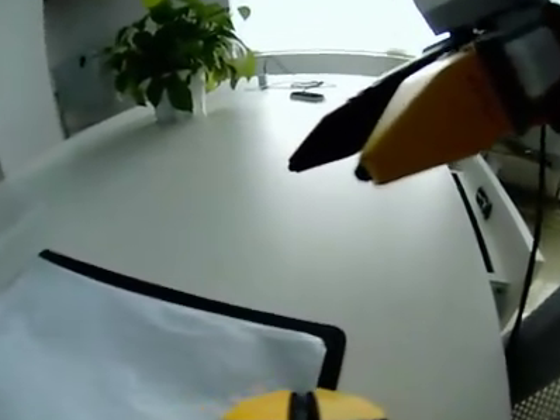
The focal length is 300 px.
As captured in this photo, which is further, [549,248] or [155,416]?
[549,248]

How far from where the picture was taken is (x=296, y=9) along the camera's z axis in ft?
6.157

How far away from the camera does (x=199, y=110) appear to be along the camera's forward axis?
2.364ft

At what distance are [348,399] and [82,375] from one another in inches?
5.65

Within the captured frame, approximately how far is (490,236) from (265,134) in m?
0.385

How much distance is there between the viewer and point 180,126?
0.633m

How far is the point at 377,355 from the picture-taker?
0.439 feet

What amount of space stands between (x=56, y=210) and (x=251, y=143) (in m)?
0.311

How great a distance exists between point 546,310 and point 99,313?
0.278m

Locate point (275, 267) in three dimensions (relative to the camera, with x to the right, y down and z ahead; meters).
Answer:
(-0.004, 0.039, 0.202)

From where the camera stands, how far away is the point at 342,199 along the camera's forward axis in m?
0.277

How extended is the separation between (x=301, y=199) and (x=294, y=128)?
0.264 m

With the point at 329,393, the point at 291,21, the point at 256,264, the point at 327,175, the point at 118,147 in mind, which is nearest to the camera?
the point at 329,393

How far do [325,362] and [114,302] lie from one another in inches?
5.62

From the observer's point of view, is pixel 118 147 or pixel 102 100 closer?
pixel 118 147

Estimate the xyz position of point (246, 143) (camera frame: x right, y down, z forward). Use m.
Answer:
(-0.052, -0.106, 0.456)

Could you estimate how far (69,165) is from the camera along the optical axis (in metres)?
0.530

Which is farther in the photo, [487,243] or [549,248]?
[549,248]

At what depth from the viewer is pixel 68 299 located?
0.175 metres

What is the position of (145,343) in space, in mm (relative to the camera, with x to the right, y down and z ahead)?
(-77, 71, 142)

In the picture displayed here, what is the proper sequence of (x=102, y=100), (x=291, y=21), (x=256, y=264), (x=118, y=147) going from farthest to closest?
1. (x=102, y=100)
2. (x=291, y=21)
3. (x=118, y=147)
4. (x=256, y=264)

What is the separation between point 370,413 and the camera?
7.6 cm

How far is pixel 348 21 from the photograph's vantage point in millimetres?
1827
